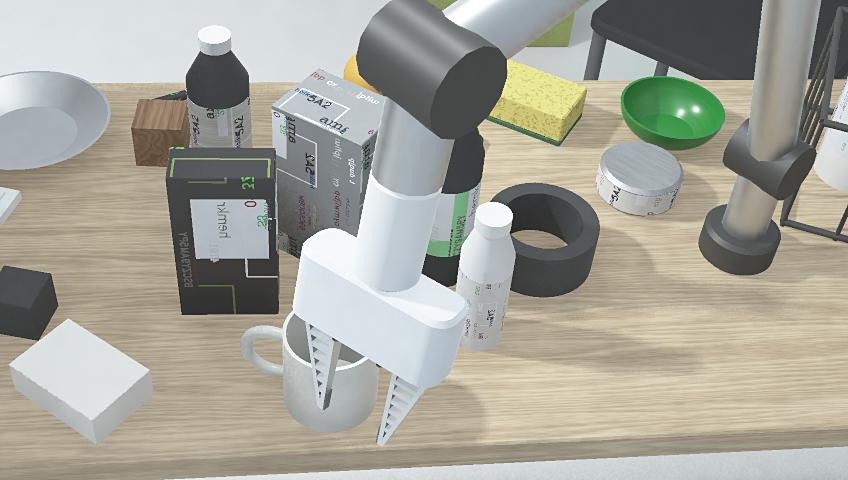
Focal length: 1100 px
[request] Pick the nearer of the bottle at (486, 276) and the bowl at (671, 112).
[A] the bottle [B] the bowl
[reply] [A]
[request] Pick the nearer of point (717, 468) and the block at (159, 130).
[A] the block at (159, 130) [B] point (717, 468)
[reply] [A]
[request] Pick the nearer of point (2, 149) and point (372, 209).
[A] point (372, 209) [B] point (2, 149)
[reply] [A]
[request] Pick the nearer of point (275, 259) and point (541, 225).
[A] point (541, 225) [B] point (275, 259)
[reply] [B]
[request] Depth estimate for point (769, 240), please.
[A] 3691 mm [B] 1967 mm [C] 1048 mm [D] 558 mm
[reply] [C]
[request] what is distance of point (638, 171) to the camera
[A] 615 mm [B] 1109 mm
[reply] [B]
